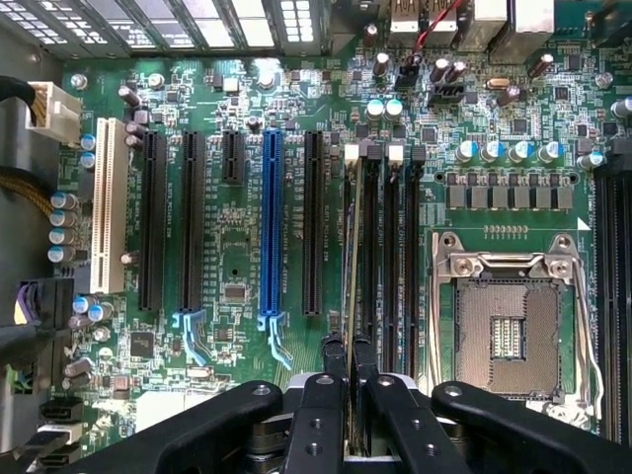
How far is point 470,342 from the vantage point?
0.617 feet

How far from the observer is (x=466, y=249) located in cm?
19.1

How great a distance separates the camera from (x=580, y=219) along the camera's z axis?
0.623 feet

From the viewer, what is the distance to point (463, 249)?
191mm

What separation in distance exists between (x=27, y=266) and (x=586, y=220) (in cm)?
27.7

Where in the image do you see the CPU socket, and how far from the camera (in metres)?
(509, 327), 0.188 metres

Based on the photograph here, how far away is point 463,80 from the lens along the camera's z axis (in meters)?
0.20

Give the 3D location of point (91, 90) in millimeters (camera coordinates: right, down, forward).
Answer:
(-119, -80, 204)

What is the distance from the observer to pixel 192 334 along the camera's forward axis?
183 mm

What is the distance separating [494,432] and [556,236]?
0.13 m

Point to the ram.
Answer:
(351, 297)

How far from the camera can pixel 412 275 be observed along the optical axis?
0.623ft

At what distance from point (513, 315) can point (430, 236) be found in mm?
56

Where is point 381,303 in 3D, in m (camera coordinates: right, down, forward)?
(0.033, 0.030, 0.191)

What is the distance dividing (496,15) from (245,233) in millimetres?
152

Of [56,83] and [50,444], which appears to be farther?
[56,83]

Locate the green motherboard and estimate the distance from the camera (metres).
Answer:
(238, 248), 0.198 metres

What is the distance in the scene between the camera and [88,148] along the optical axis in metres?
0.20
